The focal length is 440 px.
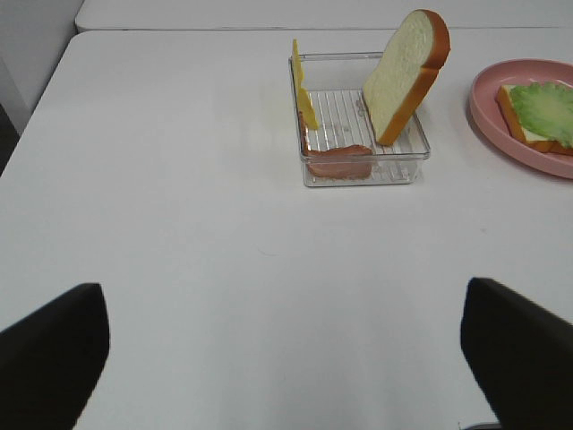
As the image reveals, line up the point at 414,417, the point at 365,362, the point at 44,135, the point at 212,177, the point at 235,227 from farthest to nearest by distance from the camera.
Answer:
the point at 44,135, the point at 212,177, the point at 235,227, the point at 365,362, the point at 414,417

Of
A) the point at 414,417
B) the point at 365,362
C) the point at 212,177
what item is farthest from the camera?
the point at 212,177

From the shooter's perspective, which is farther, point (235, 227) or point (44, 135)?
point (44, 135)

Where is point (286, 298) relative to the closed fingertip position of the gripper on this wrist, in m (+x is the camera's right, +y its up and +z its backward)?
(0.002, -0.059, -0.269)

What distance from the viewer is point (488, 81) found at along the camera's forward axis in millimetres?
584

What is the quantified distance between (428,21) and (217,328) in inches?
14.30

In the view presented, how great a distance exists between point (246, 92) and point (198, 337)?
33.4cm

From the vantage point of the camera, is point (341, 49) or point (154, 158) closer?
point (154, 158)

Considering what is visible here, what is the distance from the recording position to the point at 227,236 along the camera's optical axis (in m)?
0.432

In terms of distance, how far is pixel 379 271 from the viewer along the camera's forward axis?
410 mm

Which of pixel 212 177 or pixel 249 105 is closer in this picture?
pixel 212 177

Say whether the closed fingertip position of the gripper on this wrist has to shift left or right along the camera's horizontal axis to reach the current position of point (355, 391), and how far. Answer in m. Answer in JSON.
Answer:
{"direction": "right", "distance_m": 0.054}

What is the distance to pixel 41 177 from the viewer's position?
478 millimetres

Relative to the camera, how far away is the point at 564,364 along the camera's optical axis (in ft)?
0.270

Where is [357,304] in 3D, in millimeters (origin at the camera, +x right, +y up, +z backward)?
(64, -95, -388)

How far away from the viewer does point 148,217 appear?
1.462ft

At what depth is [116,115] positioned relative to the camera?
54.8 centimetres

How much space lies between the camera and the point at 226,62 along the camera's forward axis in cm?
62.9

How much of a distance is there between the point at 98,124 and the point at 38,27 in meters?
0.170

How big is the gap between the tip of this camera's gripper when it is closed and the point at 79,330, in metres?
0.051

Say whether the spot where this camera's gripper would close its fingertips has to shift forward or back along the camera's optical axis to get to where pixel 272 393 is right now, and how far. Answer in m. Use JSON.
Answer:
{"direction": "forward", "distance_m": 0.217}

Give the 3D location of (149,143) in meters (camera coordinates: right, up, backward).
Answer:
(-0.158, 0.060, -0.516)

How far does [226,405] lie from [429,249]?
23.2cm

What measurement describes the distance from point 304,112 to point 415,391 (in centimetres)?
32.3

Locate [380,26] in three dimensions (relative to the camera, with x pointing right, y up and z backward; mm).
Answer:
(152, 266, -702)

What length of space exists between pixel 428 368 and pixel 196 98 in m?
0.411

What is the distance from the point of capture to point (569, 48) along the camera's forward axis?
0.669m
